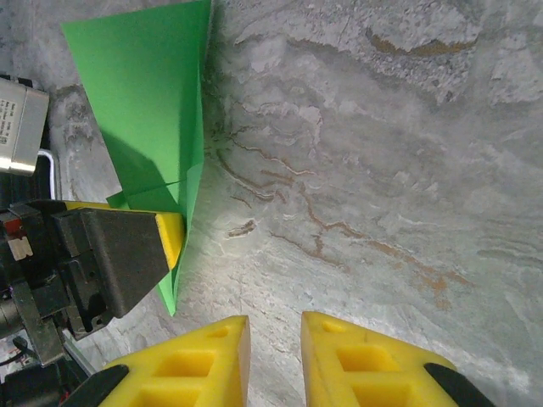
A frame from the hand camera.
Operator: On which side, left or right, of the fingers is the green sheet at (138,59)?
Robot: left
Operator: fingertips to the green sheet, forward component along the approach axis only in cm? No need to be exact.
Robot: 14
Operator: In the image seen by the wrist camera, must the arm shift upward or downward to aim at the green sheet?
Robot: up
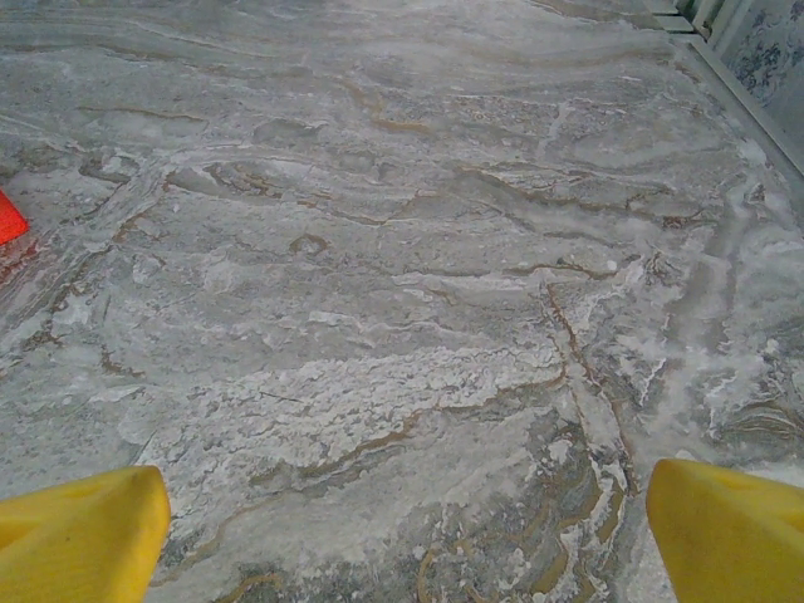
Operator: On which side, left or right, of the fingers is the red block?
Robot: left
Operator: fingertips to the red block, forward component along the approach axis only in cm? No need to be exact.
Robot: 11
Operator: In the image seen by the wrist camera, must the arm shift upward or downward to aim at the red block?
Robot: up
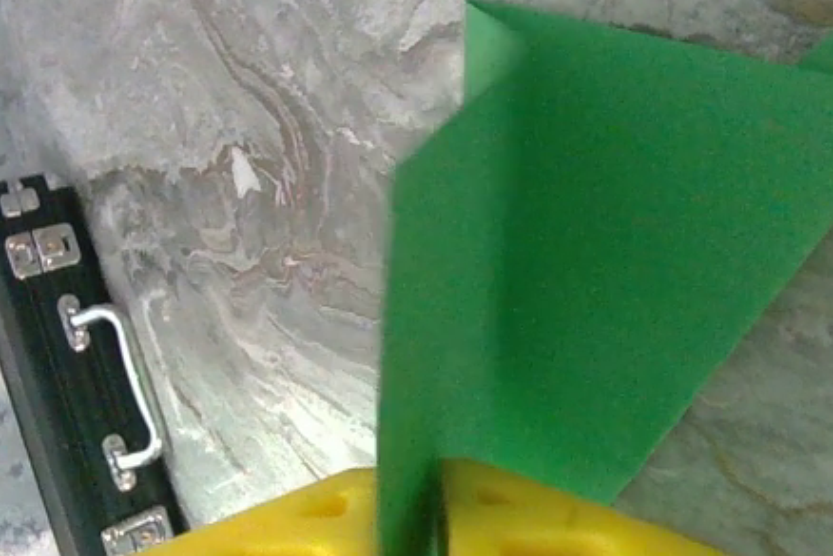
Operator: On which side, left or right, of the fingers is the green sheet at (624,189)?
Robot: right
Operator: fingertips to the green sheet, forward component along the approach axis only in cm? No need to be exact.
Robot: 3
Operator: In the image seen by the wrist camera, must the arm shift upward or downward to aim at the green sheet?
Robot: up
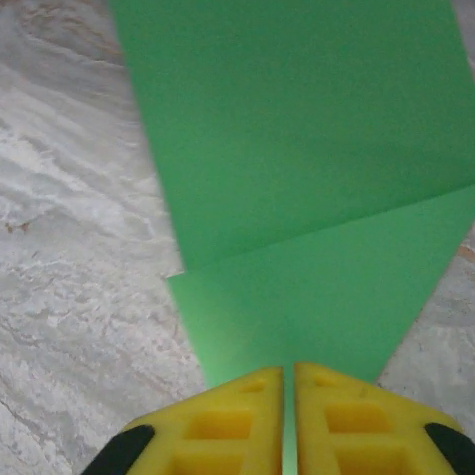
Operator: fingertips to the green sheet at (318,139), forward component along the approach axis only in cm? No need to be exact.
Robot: 5
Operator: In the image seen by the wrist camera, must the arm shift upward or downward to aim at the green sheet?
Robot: up
